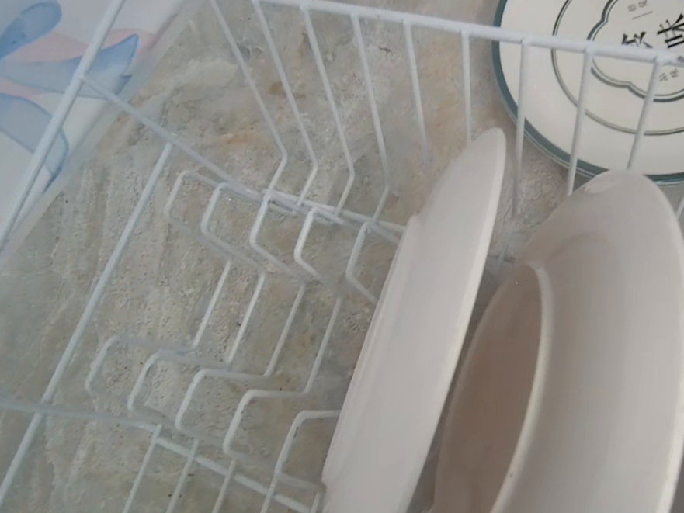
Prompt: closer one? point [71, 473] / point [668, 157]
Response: point [668, 157]

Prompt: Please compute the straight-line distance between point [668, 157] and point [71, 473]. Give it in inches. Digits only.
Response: 15.3

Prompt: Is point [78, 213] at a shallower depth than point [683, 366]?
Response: no

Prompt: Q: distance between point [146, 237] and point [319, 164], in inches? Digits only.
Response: 5.0

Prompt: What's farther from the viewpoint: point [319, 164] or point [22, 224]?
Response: point [22, 224]

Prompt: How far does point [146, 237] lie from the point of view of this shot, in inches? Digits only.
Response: 15.2

